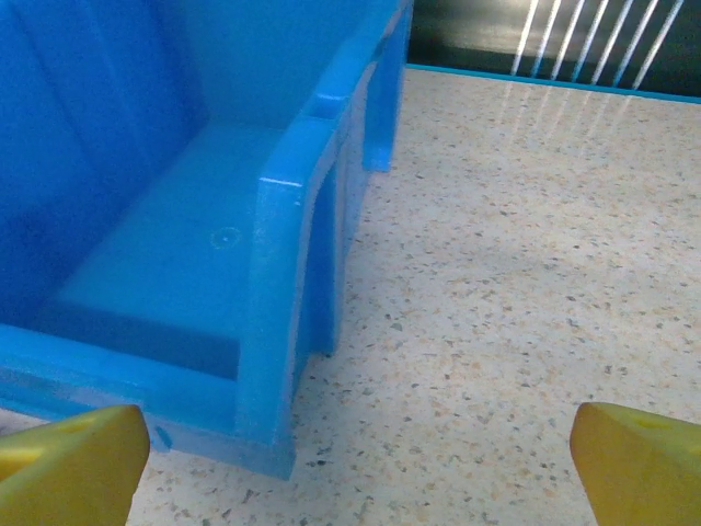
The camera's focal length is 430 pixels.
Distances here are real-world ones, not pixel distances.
the point at (245, 208) to the point at (380, 345) dist:
11.4 cm
the end bin seen at (164, 273) z-depth:
21.3 cm
the point at (368, 356) depth value:
18.9 cm
est. distance the end bin seen at (164, 273) to the point at (246, 374):
13.0 cm
